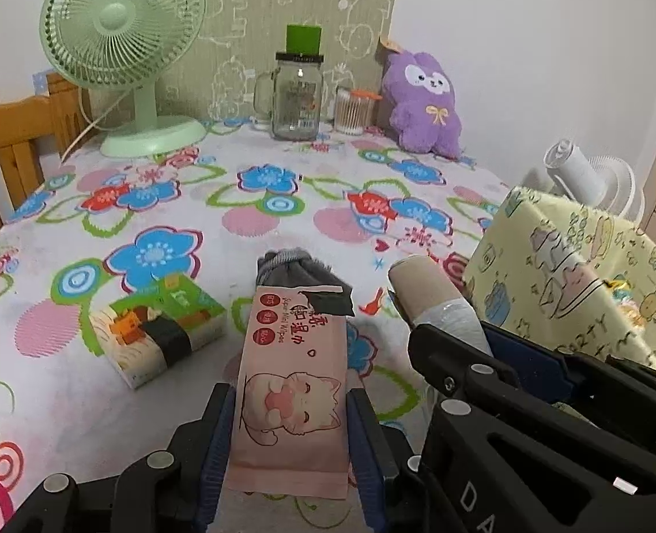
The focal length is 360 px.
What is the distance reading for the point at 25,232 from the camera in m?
0.27

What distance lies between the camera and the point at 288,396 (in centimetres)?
11.6

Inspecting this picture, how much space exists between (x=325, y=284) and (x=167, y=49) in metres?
0.37

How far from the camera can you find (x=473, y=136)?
0.74 metres

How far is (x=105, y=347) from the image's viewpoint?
164 millimetres

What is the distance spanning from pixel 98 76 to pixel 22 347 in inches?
13.88

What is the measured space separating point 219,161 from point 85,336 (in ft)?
1.00

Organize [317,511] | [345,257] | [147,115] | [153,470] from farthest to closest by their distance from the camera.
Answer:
[147,115] > [345,257] > [317,511] > [153,470]

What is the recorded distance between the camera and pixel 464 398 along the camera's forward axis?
0.278 ft

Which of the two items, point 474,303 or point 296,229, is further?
point 296,229

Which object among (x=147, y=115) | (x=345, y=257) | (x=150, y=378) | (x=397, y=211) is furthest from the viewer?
(x=147, y=115)

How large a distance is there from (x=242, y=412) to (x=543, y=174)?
101.0cm

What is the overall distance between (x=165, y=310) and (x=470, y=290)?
0.719ft

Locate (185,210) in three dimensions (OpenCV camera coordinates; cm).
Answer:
(-13.9, -5.8, 32.9)

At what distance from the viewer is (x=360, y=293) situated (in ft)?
0.86

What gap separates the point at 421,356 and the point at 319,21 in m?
0.63

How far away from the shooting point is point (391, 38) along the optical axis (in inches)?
22.76

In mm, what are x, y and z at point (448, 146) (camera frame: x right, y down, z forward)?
(213, -211, 573)

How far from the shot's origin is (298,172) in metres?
0.43

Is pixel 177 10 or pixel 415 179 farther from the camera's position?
pixel 415 179

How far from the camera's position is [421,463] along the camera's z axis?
6.8 cm

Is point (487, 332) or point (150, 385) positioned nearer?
point (487, 332)

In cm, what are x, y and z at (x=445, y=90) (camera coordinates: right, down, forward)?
(21.8, -31.8, 56.1)
